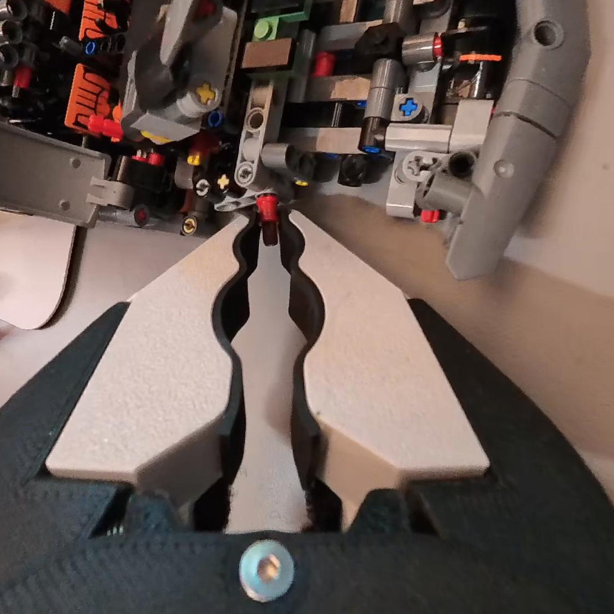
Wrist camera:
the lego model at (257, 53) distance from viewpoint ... 0.12 m
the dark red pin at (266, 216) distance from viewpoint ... 0.13 m
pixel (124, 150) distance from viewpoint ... 0.15 m
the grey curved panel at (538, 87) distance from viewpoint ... 0.10 m
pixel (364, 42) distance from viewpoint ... 0.11 m
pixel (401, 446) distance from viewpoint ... 0.07 m
